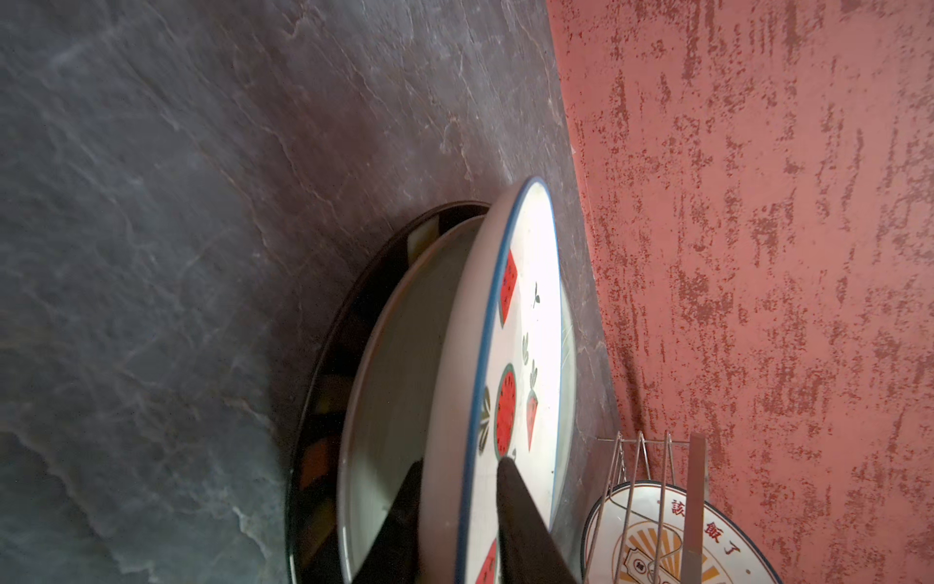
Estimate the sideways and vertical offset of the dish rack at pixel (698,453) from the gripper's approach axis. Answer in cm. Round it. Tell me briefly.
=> It's 24 cm to the right and 20 cm down.
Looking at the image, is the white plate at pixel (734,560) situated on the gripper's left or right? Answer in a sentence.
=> To center on the white plate at pixel (734,560), the arm must translate right.
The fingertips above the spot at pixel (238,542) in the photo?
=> Yes.
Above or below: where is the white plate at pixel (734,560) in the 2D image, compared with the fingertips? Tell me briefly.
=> The white plate at pixel (734,560) appears below the fingertips in the 2D image.
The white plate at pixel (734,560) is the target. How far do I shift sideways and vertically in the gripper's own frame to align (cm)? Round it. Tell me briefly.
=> Move 26 cm to the right and 28 cm down.
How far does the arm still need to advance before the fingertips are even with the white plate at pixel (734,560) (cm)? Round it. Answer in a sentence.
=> Along where the gripper points, the separation between its tips and the white plate at pixel (734,560) is 11 cm.
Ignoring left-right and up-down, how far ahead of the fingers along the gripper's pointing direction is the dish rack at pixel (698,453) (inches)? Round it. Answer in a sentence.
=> Moving straight along its axis, the tool tip reaches the level of the dish rack at pixel (698,453) after 6 in.
